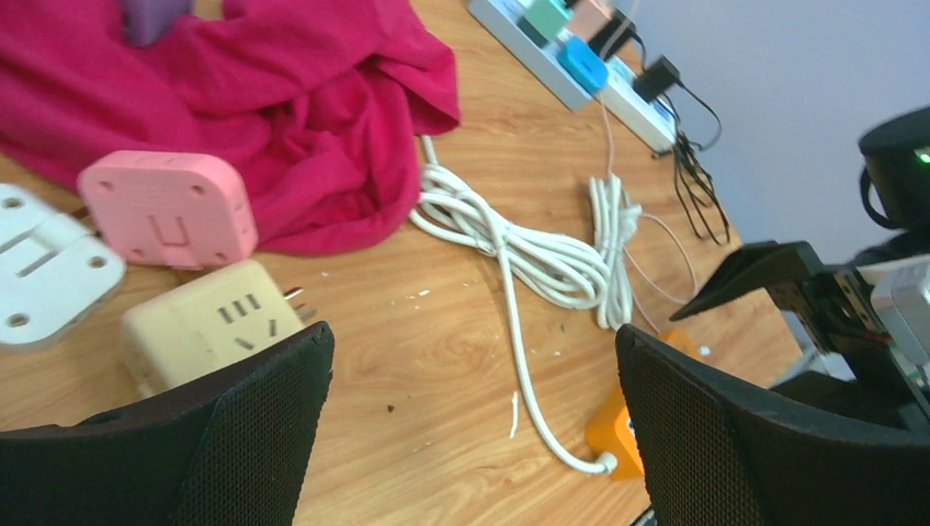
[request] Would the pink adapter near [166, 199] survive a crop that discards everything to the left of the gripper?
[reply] no
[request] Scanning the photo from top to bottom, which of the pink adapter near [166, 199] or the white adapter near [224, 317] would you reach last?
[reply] the white adapter
